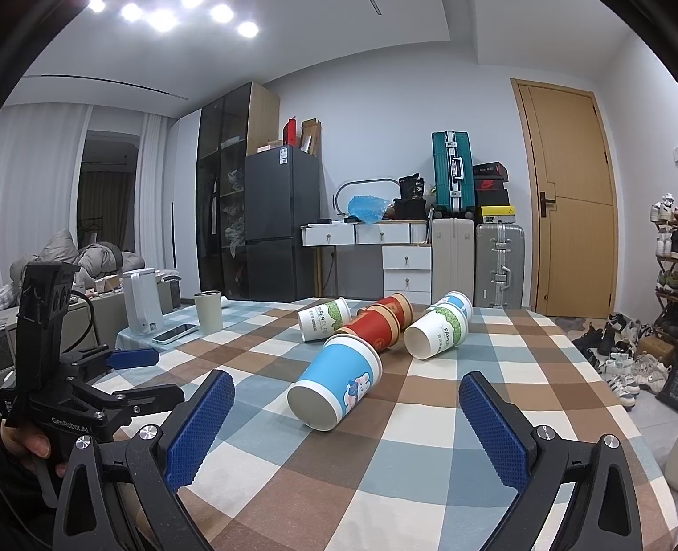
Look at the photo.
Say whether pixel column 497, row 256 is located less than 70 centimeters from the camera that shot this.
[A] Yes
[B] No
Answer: B
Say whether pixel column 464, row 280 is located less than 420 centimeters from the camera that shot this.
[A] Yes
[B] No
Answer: A
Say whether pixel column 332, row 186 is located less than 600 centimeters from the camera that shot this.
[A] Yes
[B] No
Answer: A
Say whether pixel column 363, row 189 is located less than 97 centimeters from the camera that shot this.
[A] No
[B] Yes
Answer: A
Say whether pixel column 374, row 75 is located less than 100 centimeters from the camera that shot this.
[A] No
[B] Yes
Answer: A
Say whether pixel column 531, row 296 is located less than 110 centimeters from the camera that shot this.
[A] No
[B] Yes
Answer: A
